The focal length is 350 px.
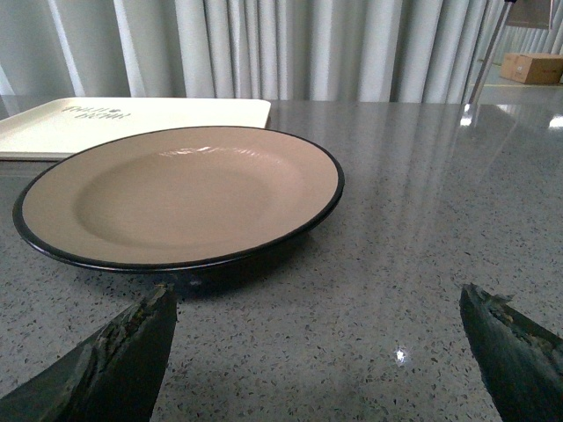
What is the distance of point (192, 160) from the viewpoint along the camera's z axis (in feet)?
1.103

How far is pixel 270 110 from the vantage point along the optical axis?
58.2 cm

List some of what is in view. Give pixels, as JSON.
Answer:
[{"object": "cardboard box", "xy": [536, 66]}]

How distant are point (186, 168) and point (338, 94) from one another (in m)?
0.456

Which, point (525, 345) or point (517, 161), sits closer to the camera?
point (525, 345)

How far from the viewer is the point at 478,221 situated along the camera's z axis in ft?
0.982

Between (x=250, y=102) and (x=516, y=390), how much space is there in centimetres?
62.0

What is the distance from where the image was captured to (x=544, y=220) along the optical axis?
0.302m

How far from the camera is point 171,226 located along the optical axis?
0.265m

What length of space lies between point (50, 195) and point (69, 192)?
0.048 feet

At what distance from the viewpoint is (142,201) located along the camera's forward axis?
0.286 metres

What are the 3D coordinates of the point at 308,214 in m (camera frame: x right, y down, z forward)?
(0.016, 0.000, 0.215)

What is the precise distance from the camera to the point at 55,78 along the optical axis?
28.31 inches

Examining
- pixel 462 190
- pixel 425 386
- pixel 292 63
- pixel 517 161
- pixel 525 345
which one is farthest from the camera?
pixel 292 63

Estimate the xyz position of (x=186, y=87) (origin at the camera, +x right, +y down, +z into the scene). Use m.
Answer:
(-0.185, -0.246, 0.672)

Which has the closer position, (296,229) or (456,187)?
(296,229)

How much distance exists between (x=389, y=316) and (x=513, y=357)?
0.129m

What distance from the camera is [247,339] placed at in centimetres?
18.9
